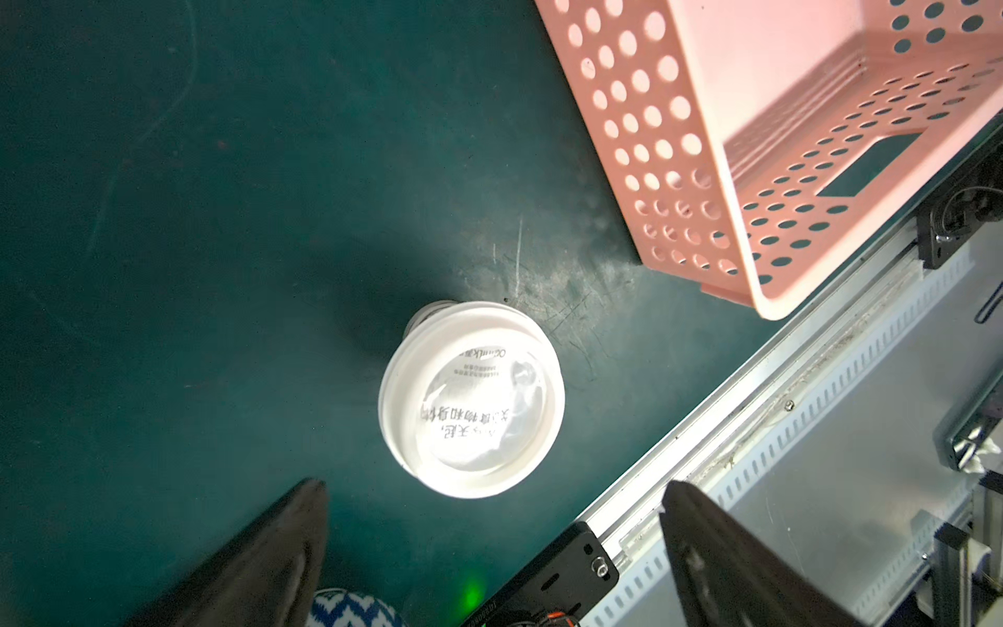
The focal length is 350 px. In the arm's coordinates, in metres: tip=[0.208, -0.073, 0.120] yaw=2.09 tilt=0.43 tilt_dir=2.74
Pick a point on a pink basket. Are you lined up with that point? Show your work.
Pink basket: pixel (736, 101)
Going straight down, the gripper lands at: (462, 430)
Error right in the picture ≈ 0.208 m
Error up in the picture ≈ 0.142 m
Picture right, in the arm's axes = (cos(yaw), sin(yaw)) = (cos(2.09), sin(2.09)) = (-0.496, 0.868)
Picture up, in the arm's axes = (-sin(yaw), cos(yaw)) = (-0.868, -0.496)
Move = error right * picture right + error up * picture up = 0.208 * (-0.496, 0.868) + 0.142 * (-0.868, -0.496) = (-0.226, 0.110) m
Target = tip + move = (0.208, -0.073) + (-0.226, 0.110) = (-0.018, 0.037) m
Length of the move = sqrt((-0.226)^2 + 0.110^2) = 0.251 m
Lined up (within 0.02 m)? 0.251 >= 0.02, so no
